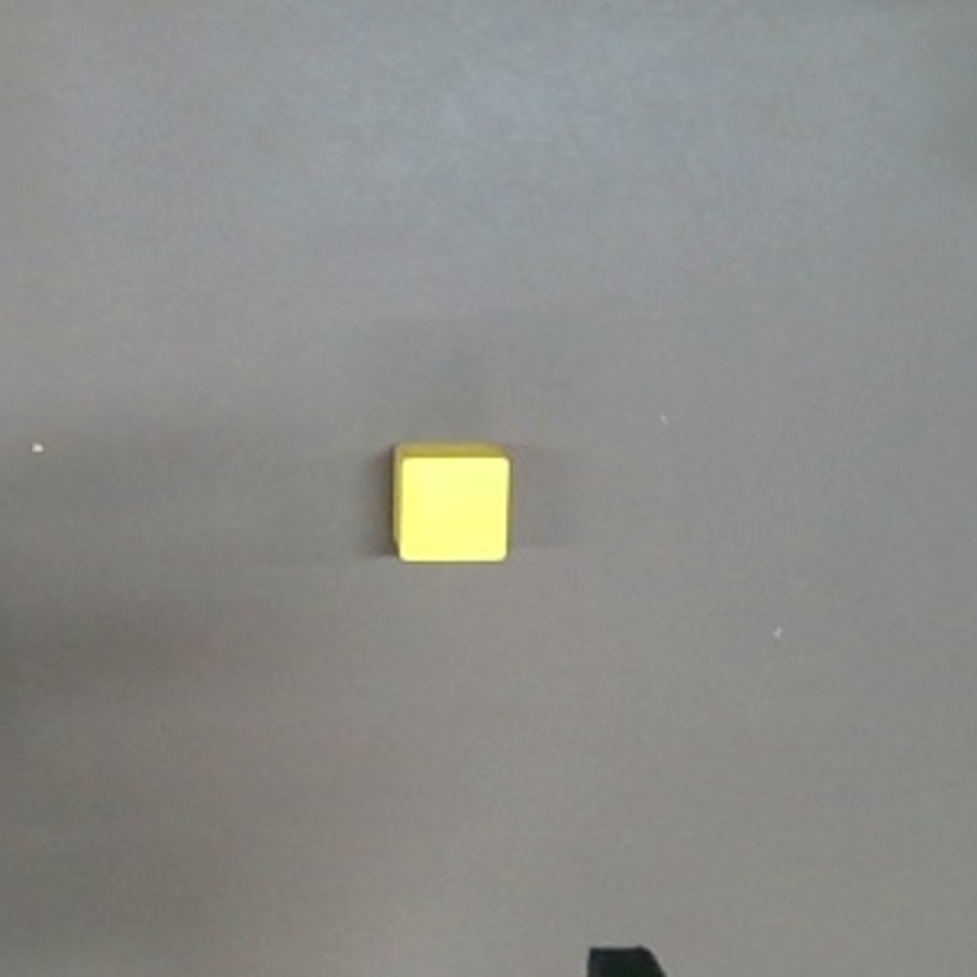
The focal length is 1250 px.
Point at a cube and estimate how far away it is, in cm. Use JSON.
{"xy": [449, 507], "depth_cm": 58.3}
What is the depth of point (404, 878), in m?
0.677
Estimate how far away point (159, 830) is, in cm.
67.2
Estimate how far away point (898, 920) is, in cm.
68.1
